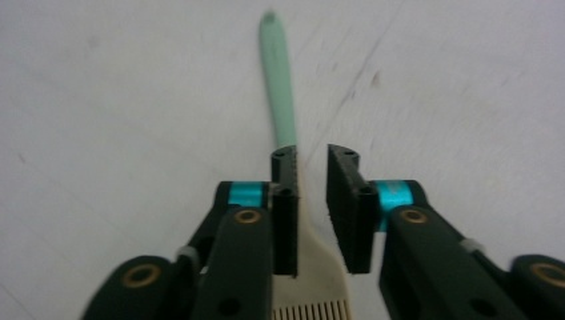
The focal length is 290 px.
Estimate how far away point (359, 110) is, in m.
0.153
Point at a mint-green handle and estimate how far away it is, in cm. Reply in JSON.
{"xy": [271, 31], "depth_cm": 19.0}
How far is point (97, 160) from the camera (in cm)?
16.0
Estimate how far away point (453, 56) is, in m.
0.161
